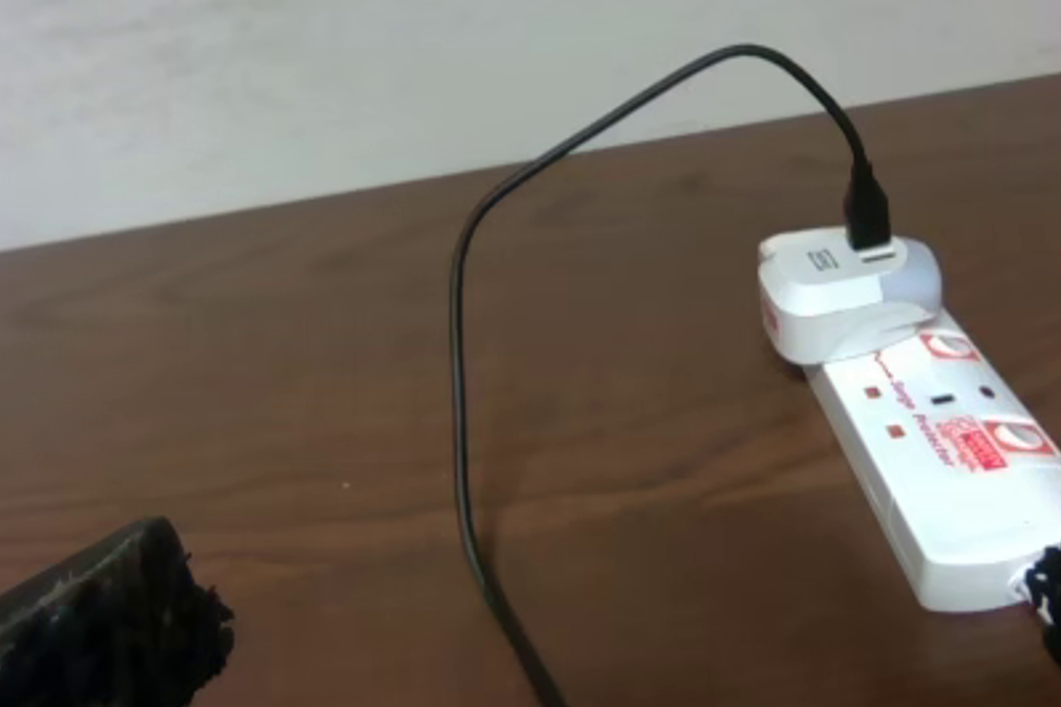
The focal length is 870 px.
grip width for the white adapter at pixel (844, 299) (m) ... 0.070
